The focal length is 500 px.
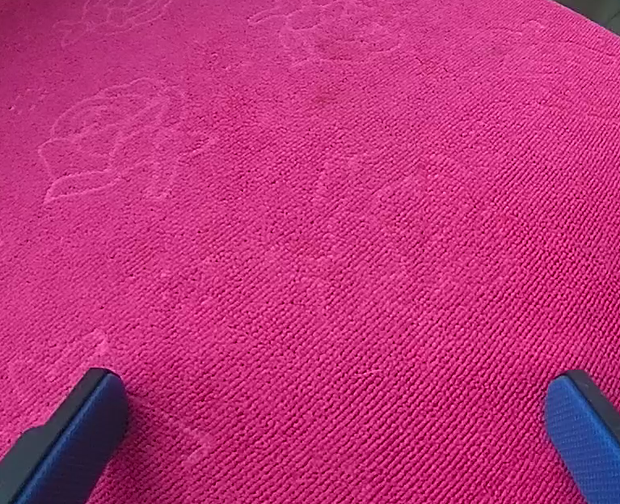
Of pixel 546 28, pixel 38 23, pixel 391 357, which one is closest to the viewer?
pixel 391 357

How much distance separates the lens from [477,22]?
0.209 metres

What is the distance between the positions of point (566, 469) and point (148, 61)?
0.218 metres

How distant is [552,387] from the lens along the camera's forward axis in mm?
105

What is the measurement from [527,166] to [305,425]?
11.0cm

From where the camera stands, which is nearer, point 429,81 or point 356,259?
point 356,259

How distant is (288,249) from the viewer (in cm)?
14.2

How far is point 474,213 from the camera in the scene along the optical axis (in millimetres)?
145

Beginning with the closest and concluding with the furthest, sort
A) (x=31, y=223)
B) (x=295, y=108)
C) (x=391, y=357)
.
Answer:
(x=391, y=357) < (x=31, y=223) < (x=295, y=108)

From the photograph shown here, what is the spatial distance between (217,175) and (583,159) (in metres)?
0.127

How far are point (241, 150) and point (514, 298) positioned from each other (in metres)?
0.100

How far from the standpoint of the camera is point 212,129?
17.4 centimetres

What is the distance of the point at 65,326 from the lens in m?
0.132

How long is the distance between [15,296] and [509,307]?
0.147 m

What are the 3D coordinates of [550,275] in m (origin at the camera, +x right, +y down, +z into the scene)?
(0.069, 0.007, 0.131)

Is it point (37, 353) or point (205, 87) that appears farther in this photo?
point (205, 87)

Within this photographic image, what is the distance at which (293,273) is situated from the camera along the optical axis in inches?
5.42

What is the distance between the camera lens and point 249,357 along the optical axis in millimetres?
124

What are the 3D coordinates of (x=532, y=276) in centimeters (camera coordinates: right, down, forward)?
(6.3, 0.7, 13.1)

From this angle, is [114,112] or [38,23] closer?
[114,112]

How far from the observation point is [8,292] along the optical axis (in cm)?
13.9

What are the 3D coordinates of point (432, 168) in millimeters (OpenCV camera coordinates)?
(40, -27, 156)
